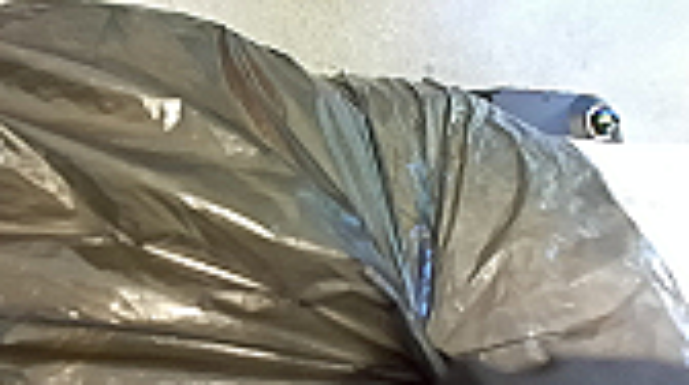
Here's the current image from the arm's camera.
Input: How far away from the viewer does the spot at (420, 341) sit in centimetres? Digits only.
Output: 11.1
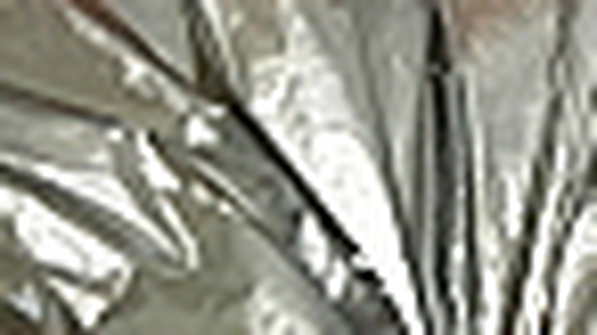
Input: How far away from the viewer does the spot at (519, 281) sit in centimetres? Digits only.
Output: 12.6
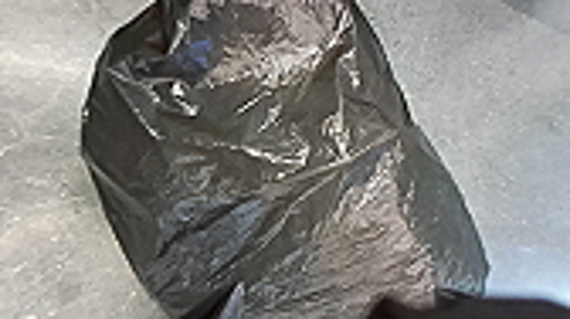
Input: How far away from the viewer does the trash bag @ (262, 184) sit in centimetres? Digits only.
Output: 19.4
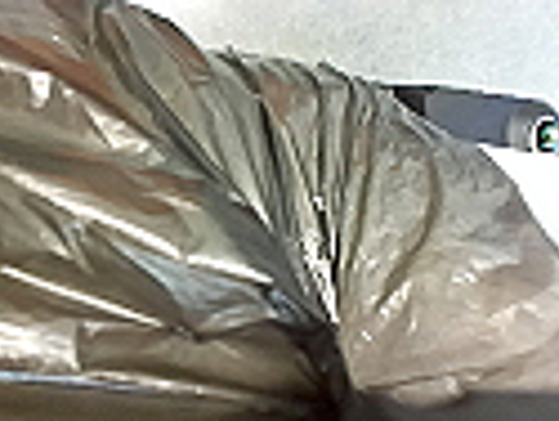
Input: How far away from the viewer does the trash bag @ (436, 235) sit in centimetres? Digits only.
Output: 13.0
